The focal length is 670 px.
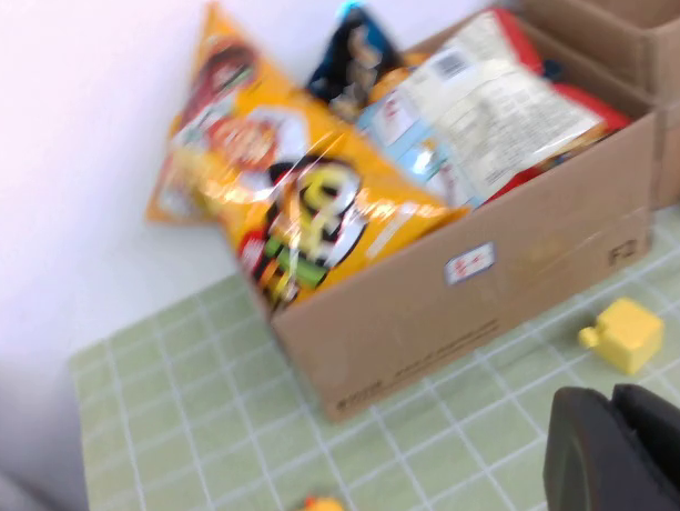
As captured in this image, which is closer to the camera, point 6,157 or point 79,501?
point 6,157

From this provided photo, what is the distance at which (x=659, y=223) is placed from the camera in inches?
22.80

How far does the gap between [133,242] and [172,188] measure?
10.5cm

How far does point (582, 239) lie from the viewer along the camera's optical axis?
494 mm

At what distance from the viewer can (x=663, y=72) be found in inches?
18.44

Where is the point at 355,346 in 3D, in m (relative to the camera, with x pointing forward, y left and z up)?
(0.469, -0.011, -0.064)

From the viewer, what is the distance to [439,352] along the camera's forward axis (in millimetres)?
517

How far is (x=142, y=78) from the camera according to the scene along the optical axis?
518mm

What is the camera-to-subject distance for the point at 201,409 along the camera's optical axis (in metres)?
0.58

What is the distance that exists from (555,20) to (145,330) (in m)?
0.46

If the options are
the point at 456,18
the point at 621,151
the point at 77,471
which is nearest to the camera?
the point at 621,151

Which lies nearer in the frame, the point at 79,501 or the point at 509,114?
the point at 509,114

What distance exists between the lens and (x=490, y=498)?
1.511 ft

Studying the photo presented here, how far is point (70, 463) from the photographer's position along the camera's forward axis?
30.05 inches

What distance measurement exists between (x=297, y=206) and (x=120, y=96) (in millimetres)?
180

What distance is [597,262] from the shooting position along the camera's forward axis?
1.710 ft

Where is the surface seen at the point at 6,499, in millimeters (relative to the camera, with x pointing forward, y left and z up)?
(653, 325, -238)

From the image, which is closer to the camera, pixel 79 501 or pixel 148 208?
pixel 148 208

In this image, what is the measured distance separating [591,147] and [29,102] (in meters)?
0.40

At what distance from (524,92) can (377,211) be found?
13.4 cm

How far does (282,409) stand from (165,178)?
21.1 centimetres

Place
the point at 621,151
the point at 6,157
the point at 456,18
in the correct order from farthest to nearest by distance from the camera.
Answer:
the point at 456,18 → the point at 6,157 → the point at 621,151

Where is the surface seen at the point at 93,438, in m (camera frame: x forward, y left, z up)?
(0.588, 0.216, -0.160)
